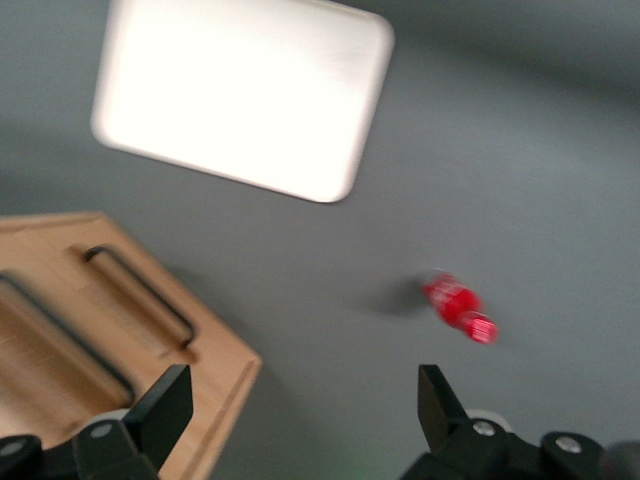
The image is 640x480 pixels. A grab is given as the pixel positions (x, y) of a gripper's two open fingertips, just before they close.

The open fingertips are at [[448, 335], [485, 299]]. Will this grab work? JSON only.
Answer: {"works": true}

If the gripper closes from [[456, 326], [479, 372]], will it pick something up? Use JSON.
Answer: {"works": false, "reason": "slips"}

